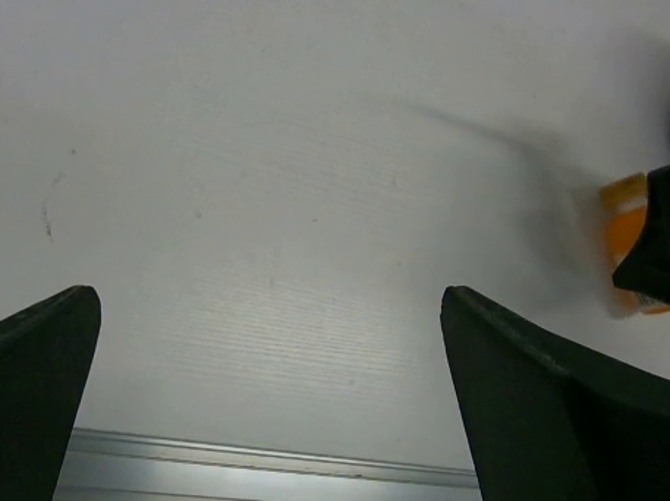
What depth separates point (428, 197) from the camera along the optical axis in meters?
0.461

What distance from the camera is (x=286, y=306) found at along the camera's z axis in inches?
15.58

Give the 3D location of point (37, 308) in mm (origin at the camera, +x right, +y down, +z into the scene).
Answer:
(-66, 13, 122)

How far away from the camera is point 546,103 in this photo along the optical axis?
53.4 centimetres

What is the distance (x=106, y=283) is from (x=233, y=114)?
5.86 inches

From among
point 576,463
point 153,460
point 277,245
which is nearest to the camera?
point 576,463

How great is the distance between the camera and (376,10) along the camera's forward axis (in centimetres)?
47.6

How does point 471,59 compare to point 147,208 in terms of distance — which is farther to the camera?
point 471,59

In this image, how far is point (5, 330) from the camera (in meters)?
0.106

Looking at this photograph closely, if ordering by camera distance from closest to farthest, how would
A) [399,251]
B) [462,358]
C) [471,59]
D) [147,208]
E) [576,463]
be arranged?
[576,463]
[462,358]
[147,208]
[399,251]
[471,59]

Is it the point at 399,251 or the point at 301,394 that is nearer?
the point at 301,394

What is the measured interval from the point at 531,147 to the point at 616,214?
98 millimetres

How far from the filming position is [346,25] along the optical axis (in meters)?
0.461

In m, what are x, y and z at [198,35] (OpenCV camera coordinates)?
(-0.100, -0.157, 0.407)

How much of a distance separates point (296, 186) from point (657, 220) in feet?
0.845

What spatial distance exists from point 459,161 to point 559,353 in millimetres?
398

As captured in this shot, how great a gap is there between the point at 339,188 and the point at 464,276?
0.402ft

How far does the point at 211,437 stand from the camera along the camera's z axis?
36.0cm

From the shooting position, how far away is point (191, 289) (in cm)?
37.1

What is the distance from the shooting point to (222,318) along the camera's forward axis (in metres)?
0.376

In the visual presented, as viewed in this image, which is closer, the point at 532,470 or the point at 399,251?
the point at 532,470

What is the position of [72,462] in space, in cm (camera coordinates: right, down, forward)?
(-15.4, 12.4, 32.6)
